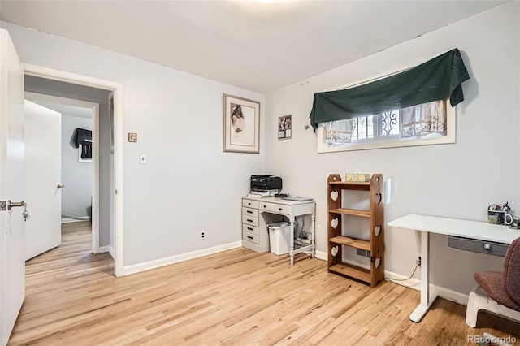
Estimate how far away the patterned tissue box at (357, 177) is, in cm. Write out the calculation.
Endpoints: (345, 177), (371, 177)
True size ≈ 29.3 cm
Size in pixels = 371 - 345 = 26 px
Focal length ≈ 240 px
Distance = focal length · true size / size in pixels = 240 · 29.3 / 26 = 270.5 cm
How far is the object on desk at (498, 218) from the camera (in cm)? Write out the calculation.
Endpoints: (487, 217), (513, 218)
True size ≈ 20.2 cm
Size in pixels = √((513 - 487)² + (218 - 217)²) = 26 px
Distance = focal length · true size / size in pixels = 240 · 20.2 / 26 = 186.5 cm
